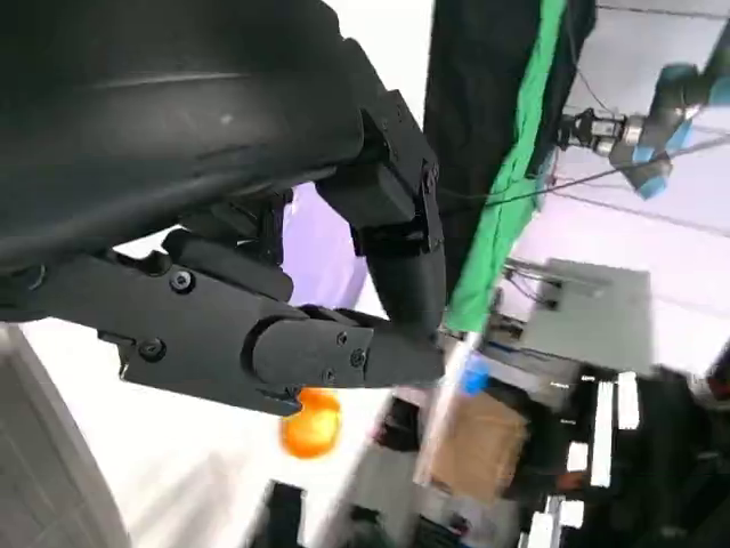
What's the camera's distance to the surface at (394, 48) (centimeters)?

46.4 cm

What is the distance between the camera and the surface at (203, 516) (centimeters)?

36.8 cm

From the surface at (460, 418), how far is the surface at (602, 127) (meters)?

0.921 m

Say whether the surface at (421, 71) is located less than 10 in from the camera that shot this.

No

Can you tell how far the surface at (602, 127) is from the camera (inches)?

43.8 in

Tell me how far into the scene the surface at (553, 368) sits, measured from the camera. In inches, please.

216.1 in

